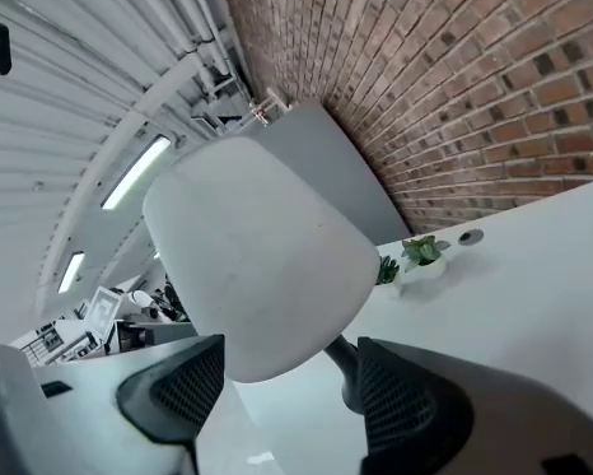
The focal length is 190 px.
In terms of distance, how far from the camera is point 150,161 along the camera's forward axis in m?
1.910

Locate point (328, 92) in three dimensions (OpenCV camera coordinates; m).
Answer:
(0.209, -0.891, 1.017)

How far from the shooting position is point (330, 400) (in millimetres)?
263

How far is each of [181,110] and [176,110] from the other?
0.276 feet

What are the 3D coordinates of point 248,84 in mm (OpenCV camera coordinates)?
(-620, -2091, 2168)

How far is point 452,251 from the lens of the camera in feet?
1.181

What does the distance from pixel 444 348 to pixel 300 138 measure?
118.2 cm

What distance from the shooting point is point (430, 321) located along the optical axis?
0.269 metres

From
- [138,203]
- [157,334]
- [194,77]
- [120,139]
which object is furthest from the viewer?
[138,203]

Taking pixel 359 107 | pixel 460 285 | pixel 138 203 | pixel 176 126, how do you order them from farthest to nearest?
pixel 138 203 → pixel 176 126 → pixel 359 107 → pixel 460 285

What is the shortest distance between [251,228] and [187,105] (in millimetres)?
2993

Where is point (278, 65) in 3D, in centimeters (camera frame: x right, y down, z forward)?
(-12.5, -135.5, 121.2)

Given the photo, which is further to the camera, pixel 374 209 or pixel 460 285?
pixel 374 209

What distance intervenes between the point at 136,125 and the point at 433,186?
2700 mm

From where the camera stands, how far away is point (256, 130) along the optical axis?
1695 millimetres

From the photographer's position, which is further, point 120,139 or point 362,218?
point 120,139

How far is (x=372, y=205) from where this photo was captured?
1179 millimetres

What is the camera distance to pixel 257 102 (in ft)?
8.101

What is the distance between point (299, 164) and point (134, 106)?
6.599 ft

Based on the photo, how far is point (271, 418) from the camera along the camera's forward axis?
0.285 meters

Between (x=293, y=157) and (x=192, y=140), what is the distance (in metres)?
2.742

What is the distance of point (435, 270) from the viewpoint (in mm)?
327

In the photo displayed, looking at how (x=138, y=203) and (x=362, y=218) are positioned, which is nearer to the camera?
(x=362, y=218)
